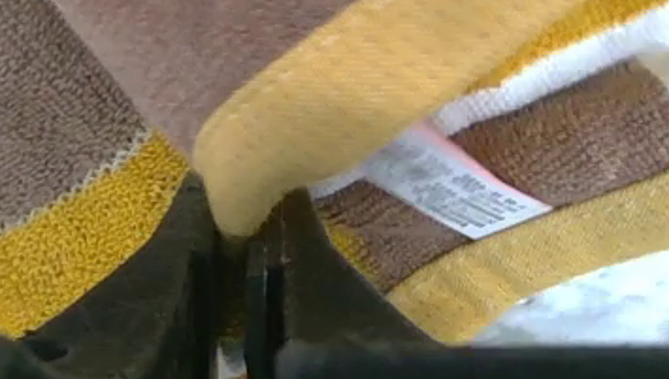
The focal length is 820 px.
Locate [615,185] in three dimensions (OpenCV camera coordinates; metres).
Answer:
(0.047, -0.001, 0.140)

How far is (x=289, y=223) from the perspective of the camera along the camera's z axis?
0.12m

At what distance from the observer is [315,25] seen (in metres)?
0.11

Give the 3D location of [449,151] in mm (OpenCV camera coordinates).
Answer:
(18, -6, 134)

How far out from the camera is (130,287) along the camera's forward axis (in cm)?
9.3

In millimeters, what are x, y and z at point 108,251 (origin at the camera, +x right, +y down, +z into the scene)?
(-41, 11, 147)

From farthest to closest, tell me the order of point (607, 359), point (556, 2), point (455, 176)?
point (455, 176) > point (556, 2) > point (607, 359)

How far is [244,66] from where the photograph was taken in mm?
109

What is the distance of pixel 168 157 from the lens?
0.472 feet

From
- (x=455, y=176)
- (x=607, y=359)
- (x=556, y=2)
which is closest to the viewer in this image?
(x=607, y=359)

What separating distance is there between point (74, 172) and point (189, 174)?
0.074 feet

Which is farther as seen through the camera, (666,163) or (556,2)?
(666,163)

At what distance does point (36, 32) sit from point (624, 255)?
10.9 centimetres

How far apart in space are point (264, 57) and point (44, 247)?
0.212ft

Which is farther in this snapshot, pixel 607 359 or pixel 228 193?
pixel 228 193

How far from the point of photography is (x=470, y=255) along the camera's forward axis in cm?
14.9

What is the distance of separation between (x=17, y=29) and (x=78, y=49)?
1.1 cm

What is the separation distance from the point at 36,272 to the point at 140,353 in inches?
3.29

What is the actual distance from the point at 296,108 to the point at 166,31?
1.08 inches

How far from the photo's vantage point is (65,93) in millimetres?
139

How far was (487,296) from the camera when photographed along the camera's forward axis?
0.15 metres

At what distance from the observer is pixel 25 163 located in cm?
14.3
